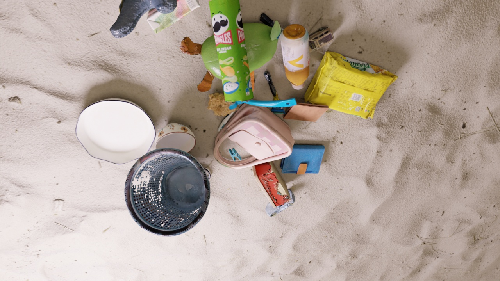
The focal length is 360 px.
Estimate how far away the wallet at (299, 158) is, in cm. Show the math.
Opposite edges: (281, 160), (322, 160)
Actual size across the line of sight ≈ 13.4 cm
Size in pixels = 322 − 281 = 41 px
Distance = focal length × actual size ÷ size in pixels = 360 × 13.4 ÷ 41 = 117.7 cm
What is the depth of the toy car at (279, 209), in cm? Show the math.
Opposite edges: (266, 213), (294, 194)
Actual size across the line of sight ≈ 11.7 cm
Size in pixels = √((294 − 266)² + (213 − 194)²) = 34 px
Distance = focal length × actual size ÷ size in pixels = 360 × 11.7 ÷ 34 = 123.9 cm
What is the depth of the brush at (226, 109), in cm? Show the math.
Opposite edges: (208, 104), (296, 104)
Actual size across the line of sight ≈ 23.3 cm
Size in pixels = 296 − 208 = 88 px
Distance = focal length × actual size ÷ size in pixels = 360 × 23.3 ÷ 88 = 95.3 cm
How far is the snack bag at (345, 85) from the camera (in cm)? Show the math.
Opposite edges: (304, 99), (397, 76)
Actual size across the line of sight ≈ 27.1 cm
Size in pixels = √((397 − 304)² + (99 − 76)²) = 96 px
Distance = focal length × actual size ÷ size in pixels = 360 × 27.1 ÷ 96 = 101.6 cm
